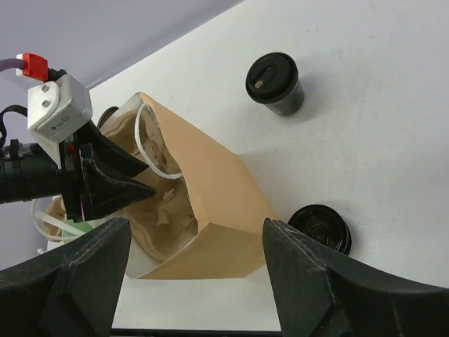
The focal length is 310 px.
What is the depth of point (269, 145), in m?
0.579
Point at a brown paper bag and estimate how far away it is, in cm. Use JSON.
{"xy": [230, 208], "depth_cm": 37.7}
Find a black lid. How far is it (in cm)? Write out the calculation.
Location: (317, 220)
Endpoints: (297, 211), (350, 238)
Size in pixels = sqrt((350 - 297)^2 + (238 - 211)^2) = 59 px
True size: about 8.0 cm
Depth = focal length * true size / size in pixels = 310 * 8.0 / 59 = 42.0 cm
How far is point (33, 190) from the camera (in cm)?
29.8
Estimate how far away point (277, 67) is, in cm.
48.9
